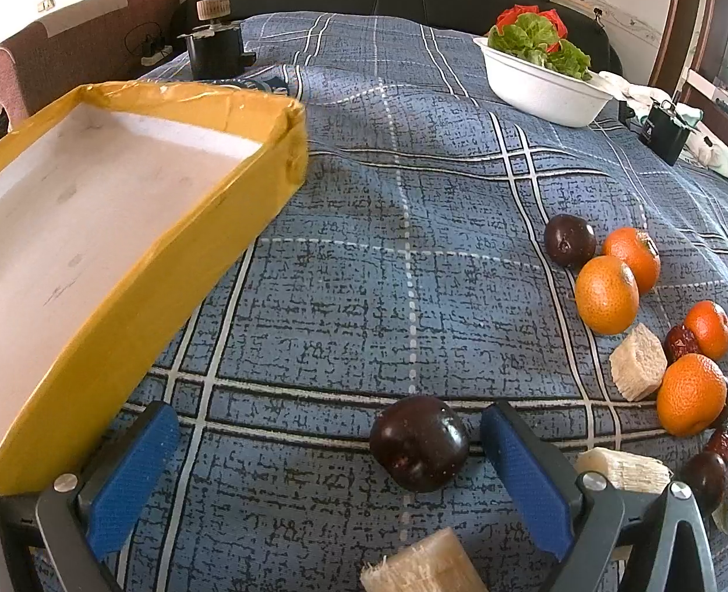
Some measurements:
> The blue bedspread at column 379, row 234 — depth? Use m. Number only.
0.166
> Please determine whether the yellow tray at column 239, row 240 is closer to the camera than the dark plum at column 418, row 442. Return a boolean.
False
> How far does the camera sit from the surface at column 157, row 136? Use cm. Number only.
18.6
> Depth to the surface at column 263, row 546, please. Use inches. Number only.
3.3
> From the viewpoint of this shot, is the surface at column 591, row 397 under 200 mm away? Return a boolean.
True
